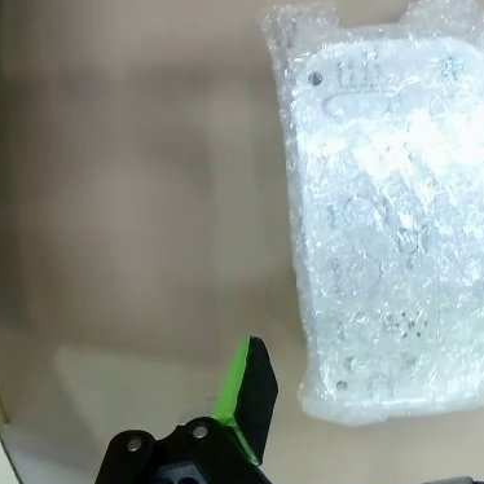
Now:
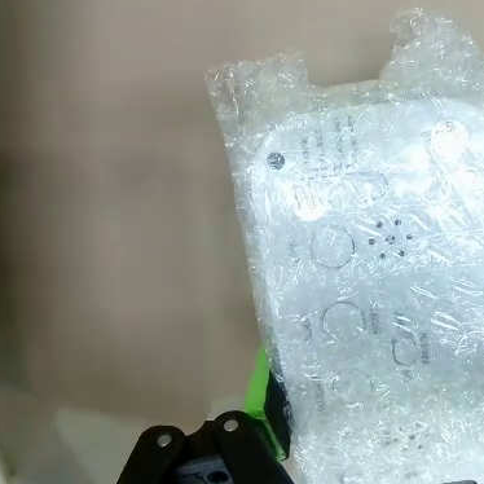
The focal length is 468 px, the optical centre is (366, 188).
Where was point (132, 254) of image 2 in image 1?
[145, 177]
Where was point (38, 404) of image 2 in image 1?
[38, 342]
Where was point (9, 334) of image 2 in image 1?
[12, 268]
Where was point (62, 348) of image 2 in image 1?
[66, 280]
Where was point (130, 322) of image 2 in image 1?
[138, 250]
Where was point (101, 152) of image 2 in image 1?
[118, 72]
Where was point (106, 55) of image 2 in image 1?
out of view
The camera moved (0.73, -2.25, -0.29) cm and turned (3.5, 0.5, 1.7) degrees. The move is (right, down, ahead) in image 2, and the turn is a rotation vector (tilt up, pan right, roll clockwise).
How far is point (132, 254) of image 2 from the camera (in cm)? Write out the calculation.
Same point in image 1: (145, 177)
Lens distortion: too large to triangulate
Depth: about 21.2 cm
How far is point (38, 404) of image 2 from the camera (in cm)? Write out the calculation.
Same point in image 1: (38, 342)
Lens distortion: too large to triangulate
Depth: about 22.1 cm
